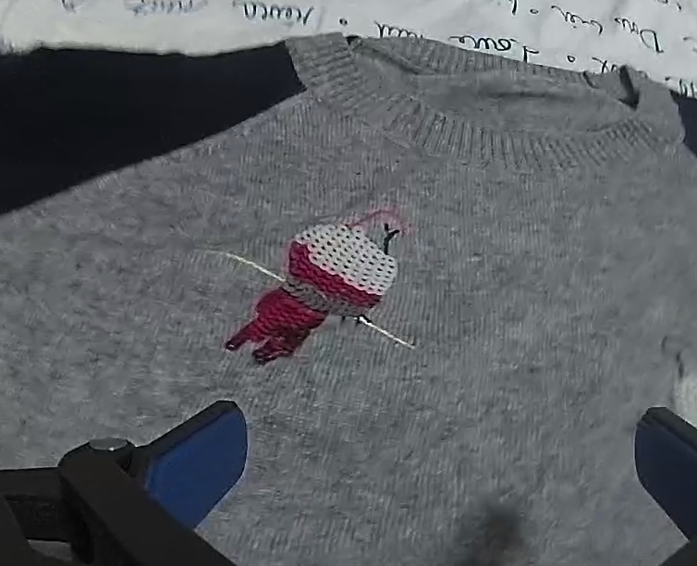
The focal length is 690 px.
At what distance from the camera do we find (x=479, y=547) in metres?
0.169

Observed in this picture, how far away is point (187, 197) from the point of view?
232 mm

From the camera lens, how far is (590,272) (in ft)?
0.788

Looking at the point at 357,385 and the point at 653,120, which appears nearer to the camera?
the point at 357,385

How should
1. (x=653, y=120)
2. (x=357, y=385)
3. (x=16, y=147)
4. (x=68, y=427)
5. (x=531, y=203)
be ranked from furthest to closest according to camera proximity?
(x=653, y=120), (x=531, y=203), (x=16, y=147), (x=357, y=385), (x=68, y=427)

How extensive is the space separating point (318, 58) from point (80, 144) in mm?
109

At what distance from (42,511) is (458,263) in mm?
171

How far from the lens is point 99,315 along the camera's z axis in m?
0.196

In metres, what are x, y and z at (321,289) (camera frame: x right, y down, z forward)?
(-0.009, 0.002, 0.218)

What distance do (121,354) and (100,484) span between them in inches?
4.12

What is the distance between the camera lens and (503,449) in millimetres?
190

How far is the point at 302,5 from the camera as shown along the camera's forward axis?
34.3 cm

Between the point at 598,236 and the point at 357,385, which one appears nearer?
the point at 357,385

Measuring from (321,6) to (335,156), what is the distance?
13.0 centimetres

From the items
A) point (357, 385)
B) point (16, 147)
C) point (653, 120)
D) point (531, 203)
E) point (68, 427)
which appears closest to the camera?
point (68, 427)

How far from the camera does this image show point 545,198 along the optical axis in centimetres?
26.4

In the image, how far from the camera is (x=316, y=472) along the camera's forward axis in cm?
17.7

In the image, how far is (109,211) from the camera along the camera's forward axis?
0.222 meters

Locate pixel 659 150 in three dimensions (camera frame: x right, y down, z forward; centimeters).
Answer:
(14.7, -6.3, 30.1)

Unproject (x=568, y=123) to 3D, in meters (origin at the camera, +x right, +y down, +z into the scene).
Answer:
(0.100, -0.073, 0.300)

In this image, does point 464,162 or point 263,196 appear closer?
point 263,196

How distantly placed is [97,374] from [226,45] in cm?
18.4

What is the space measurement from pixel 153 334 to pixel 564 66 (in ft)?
0.838
